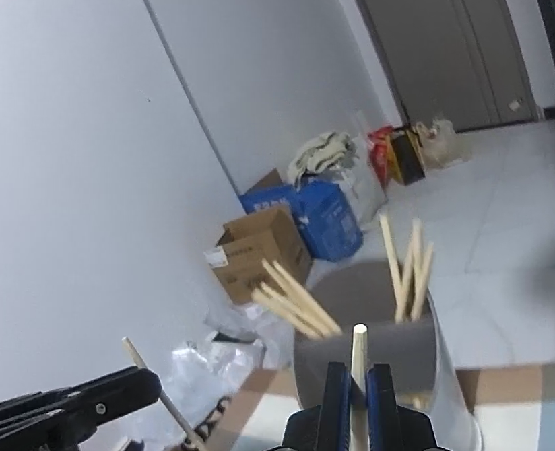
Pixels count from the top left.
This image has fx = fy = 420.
closer to camera: the spot at pixel x=394, y=71 or the spot at pixel x=168, y=239? spot at pixel x=168, y=239
Range to the spot at pixel x=329, y=221? Use metres. Number only. 1.47
Tell me how much more distant the spot at pixel x=223, y=62 is than the spot at pixel x=55, y=1. Use metres. Number only. 0.53
For the spot at pixel x=538, y=235 and the spot at pixel x=54, y=304, whose distance to the camera is larger? spot at pixel x=538, y=235
